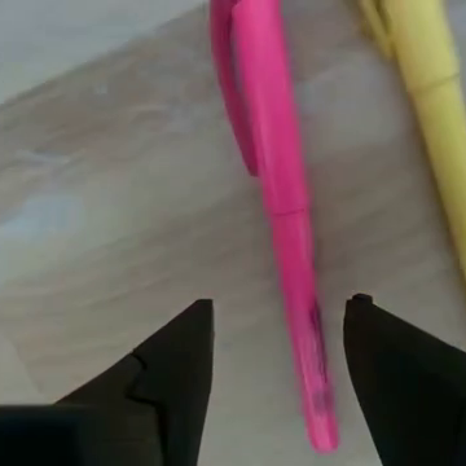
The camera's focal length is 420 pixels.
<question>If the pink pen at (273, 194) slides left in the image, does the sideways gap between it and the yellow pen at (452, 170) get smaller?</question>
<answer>No</answer>
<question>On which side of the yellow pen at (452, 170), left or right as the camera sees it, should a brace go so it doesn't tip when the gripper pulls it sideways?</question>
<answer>Left</answer>
